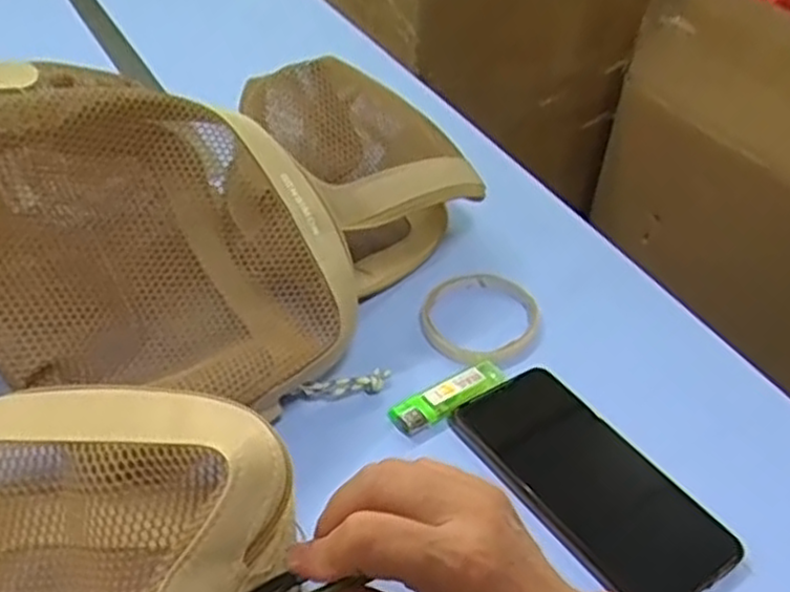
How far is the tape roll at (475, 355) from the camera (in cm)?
53.6
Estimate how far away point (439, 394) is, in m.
0.47
